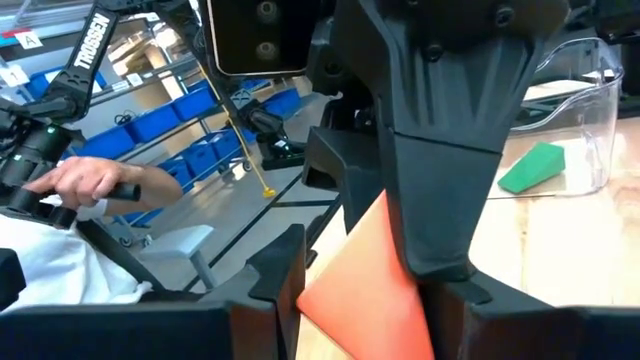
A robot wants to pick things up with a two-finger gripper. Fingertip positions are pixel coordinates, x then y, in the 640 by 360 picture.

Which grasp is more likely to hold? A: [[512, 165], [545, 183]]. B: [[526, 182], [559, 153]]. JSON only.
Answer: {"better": "A", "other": "slips"}

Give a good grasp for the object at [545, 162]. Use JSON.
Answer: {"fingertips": [[499, 170], [554, 183]]}

